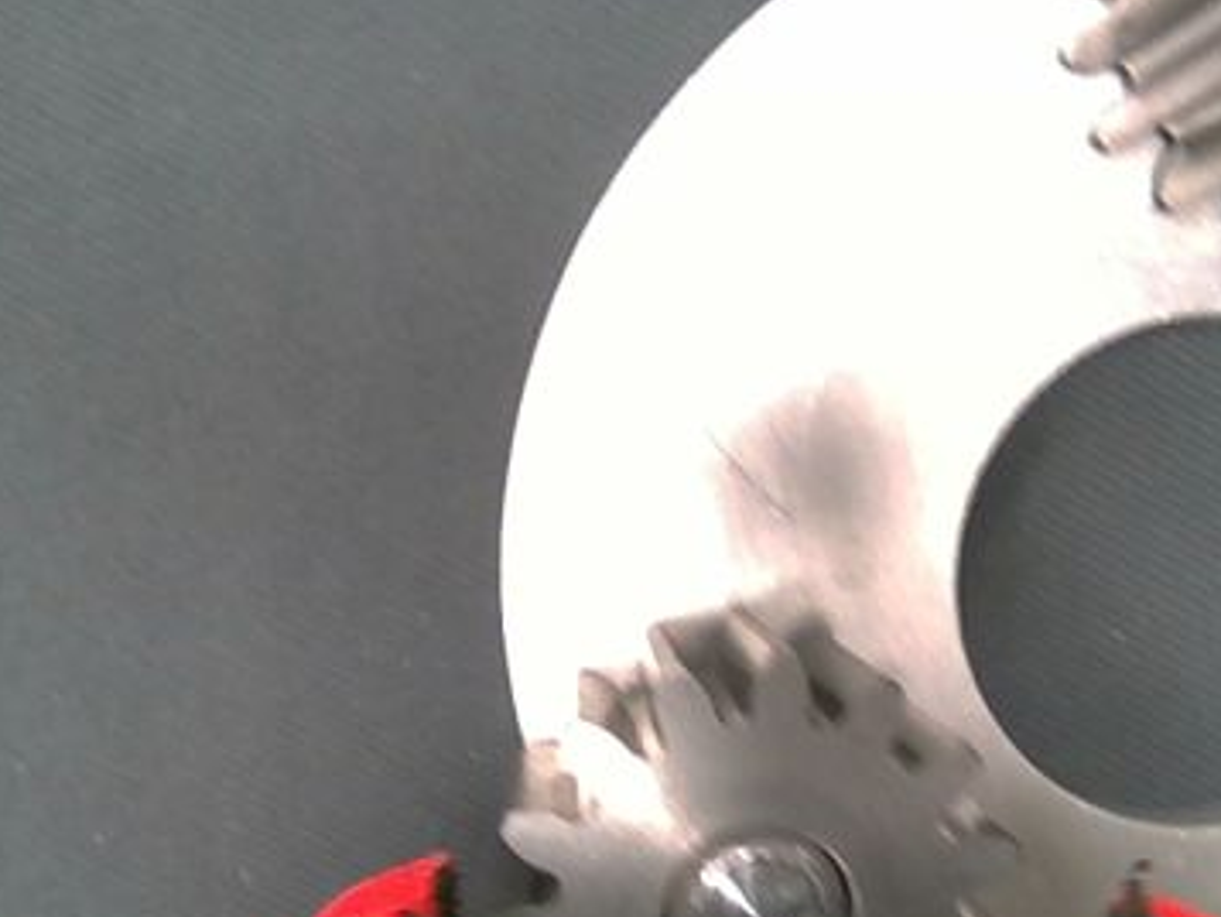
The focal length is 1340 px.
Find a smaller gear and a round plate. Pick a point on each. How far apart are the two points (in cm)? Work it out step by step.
Smaller gear: at (764, 850), depth ≈ 9.9 cm
Round plate: at (863, 241), depth ≈ 13.3 cm
Offset in the image plane ≈ 5.6 cm
Depth offset = 13.3 - 9.9 = 3.4 cm
Distance = √(offset in the image plane² + depth offset²) = √(5.6² + 3.4²) = 6.6 cm
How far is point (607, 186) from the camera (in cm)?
13.6
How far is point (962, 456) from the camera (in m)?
0.136
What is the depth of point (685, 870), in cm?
9.9
